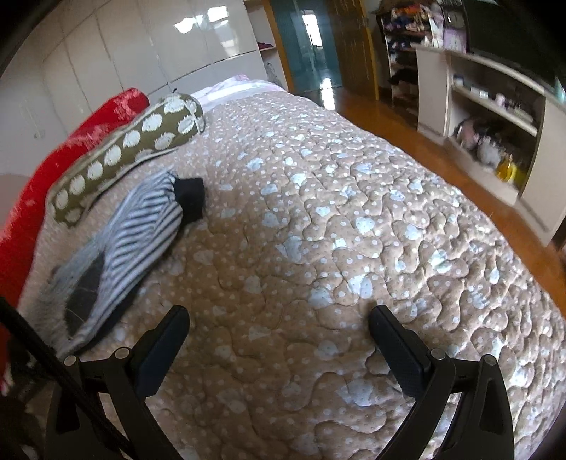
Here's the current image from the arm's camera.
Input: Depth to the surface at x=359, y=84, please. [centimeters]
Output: That's 187.1 centimeters.
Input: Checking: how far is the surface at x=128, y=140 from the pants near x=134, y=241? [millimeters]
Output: Close to 300 millimeters.
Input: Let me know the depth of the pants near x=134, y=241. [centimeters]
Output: I'd estimate 12.9 centimeters.
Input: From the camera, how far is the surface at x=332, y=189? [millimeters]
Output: The surface at x=332, y=189 sits about 156 millimeters away.
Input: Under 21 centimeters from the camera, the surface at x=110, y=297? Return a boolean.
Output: true
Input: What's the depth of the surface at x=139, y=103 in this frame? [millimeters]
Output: It's roughly 867 millimeters from the lens.
